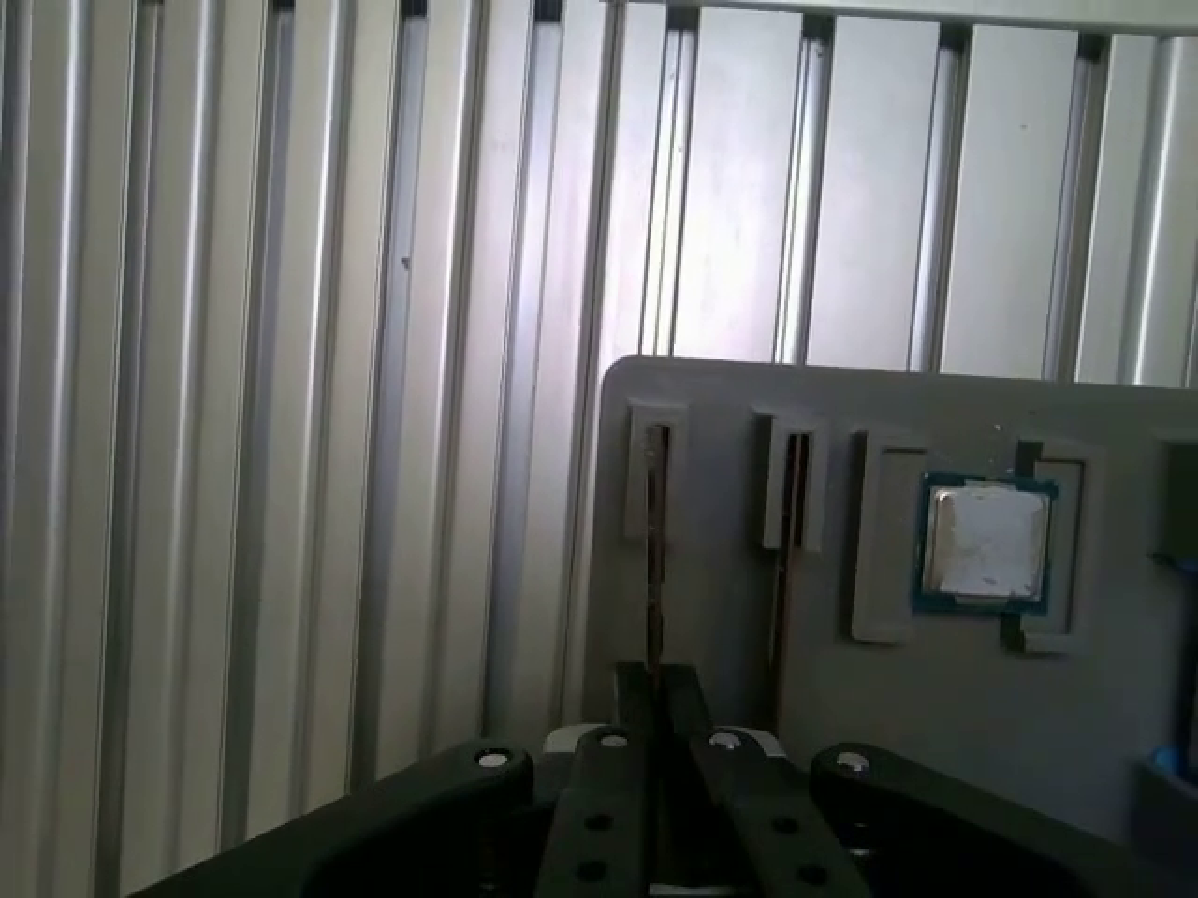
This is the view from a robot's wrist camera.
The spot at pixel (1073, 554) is 1.6 cm above the table.
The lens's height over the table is 22.0 cm.
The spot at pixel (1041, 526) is 1.9 cm above the table.
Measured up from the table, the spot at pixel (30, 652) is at 0.0 cm.
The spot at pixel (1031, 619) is 1.5 cm above the table.
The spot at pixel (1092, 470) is 1.8 cm above the table.
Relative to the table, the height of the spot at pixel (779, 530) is 1.9 cm.
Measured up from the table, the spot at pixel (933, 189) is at 0.0 cm.
